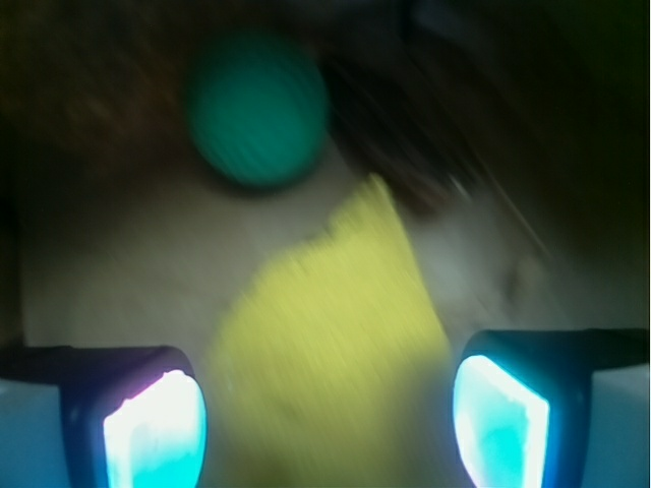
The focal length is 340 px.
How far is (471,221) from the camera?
0.114m

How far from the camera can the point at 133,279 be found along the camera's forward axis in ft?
0.366

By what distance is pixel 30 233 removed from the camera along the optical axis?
0.114 metres

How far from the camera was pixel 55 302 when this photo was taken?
10.9 centimetres

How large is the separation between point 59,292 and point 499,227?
0.153m

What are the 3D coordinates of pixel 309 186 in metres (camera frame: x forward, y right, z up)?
(0.118, 0.000, 0.022)

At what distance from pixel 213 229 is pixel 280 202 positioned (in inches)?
0.98

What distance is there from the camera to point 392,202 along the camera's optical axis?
0.116 metres

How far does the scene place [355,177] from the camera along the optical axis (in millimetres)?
119

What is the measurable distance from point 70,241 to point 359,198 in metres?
0.103

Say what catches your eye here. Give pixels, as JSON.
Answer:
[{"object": "green ball", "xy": [256, 110]}, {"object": "yellow cloth", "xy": [326, 334]}]

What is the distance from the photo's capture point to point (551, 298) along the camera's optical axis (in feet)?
0.354

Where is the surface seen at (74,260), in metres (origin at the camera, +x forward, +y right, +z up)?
(0.113, -0.082, -0.004)

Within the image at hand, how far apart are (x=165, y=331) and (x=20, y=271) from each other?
2.31 inches

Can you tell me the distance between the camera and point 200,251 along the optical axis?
4.47 inches
